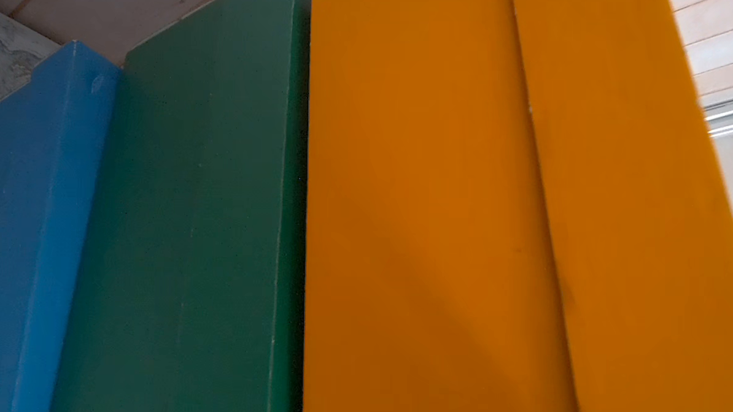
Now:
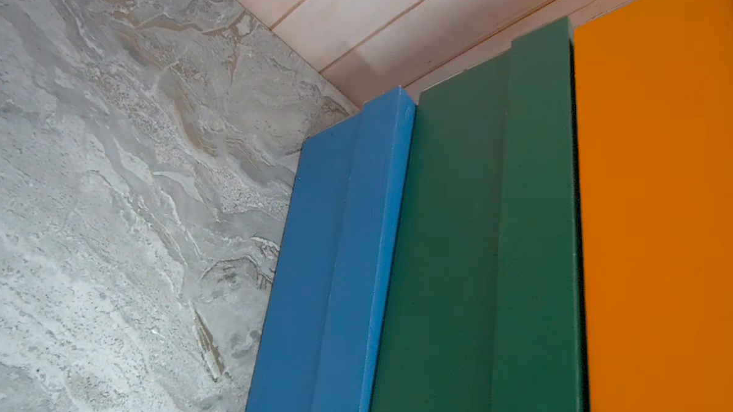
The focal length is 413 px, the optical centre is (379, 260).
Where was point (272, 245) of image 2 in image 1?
out of view
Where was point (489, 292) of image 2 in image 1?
[166, 389]
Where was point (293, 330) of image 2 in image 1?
out of view
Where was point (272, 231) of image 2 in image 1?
out of view
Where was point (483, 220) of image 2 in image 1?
[171, 264]
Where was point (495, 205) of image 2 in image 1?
[187, 239]
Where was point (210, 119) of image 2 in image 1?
out of view
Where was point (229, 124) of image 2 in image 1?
out of view
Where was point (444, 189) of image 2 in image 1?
[133, 208]
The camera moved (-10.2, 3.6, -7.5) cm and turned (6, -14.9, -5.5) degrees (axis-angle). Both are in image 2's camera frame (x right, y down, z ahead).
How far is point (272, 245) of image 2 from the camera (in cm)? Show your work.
Same point in image 1: out of view, so can't triangulate
Estimated depth: about 35.8 cm
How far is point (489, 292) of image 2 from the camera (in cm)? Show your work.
Same point in image 1: (166, 389)
Lens distortion: small, but non-square pixels can throw off triangulation
Estimated depth: about 23.1 cm
